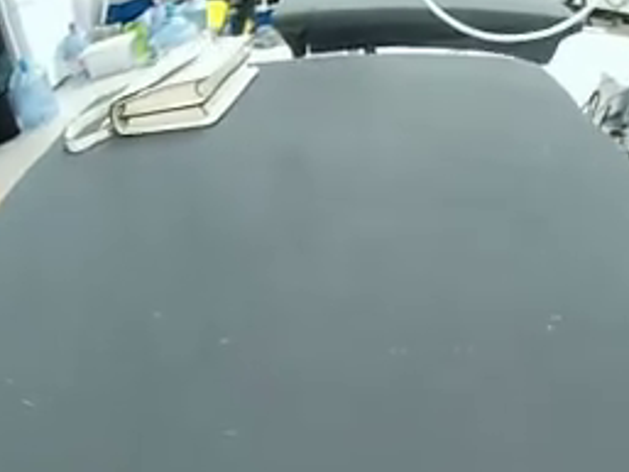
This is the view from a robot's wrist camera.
Q: Which of the spot at (50,231) and the spot at (133,37) is at the front, depth-wise? Reply in plain English.
A: the spot at (50,231)
Q: The spot at (106,248) vs the spot at (397,319): is the first one nearer the camera? (yes/no)
A: no
Q: the depth at the spot at (211,204)? A rough figure will do. Reply in plain English.
A: The spot at (211,204) sits about 452 millimeters away.
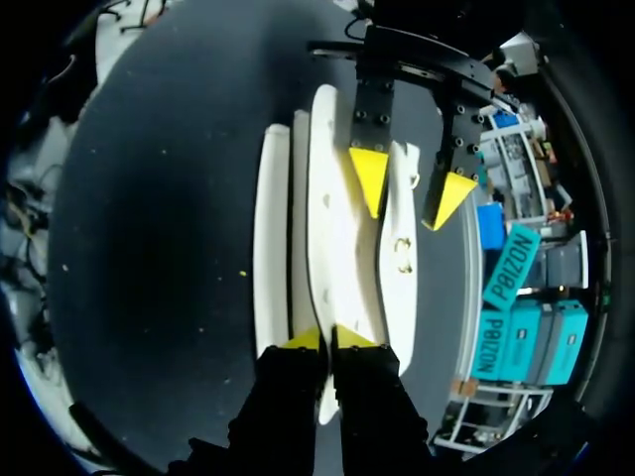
Q: Which of the spot at (406,378) and the spot at (246,327) is at the front, depth-wise? Reply in plain English.
A: the spot at (246,327)
Q: The spot at (157,316) vs the spot at (457,382): is the first one nearer the camera? (yes/no)
A: yes
Q: the depth at the spot at (405,117)? A rough figure will do. Reply in plain English.
A: The spot at (405,117) sits about 315 millimeters away.
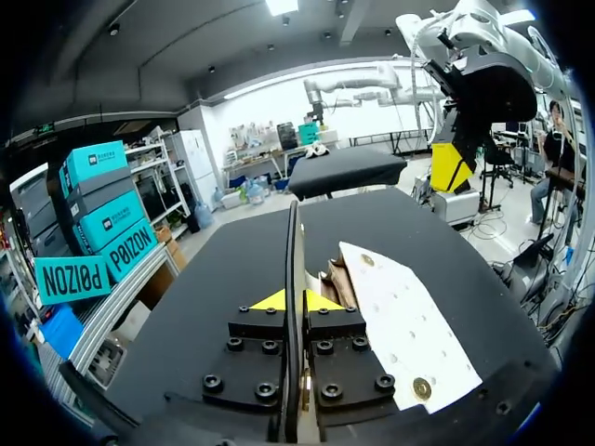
Q: Which of the spot at (283,263) and the spot at (245,94) is at the front, depth-wise? Reply in plain English.
A: the spot at (283,263)
Q: The spot at (322,342) vs the spot at (310,238): is the first one nearer the camera? (yes/no)
A: yes
Q: the depth at the spot at (191,249)? A rough figure will do. Reply in plain English.
A: The spot at (191,249) sits about 2692 millimeters away.
